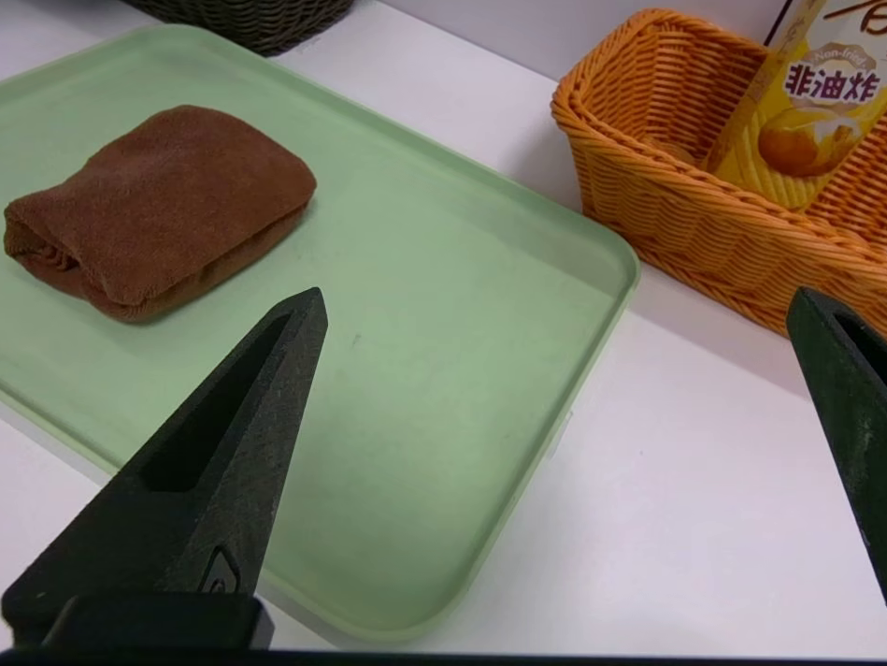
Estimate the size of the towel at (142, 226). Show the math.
Physical span ≈ 12.7 cm
Edges: (49, 284), (277, 143)
Span in pixels = √((277 - 49)² + (284 - 143)²) = 268 px
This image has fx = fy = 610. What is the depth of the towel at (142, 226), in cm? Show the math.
Distance = focal length · physical span / span in pixels = 610 · 12.7 / 268 = 28.9 cm
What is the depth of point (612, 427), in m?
0.302
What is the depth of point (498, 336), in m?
0.322
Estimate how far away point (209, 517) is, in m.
0.069
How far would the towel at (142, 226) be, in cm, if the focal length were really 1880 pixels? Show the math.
Distance = focal length · physical span / span in pixels = 1880 · 12.7 / 268 = 89.1 cm
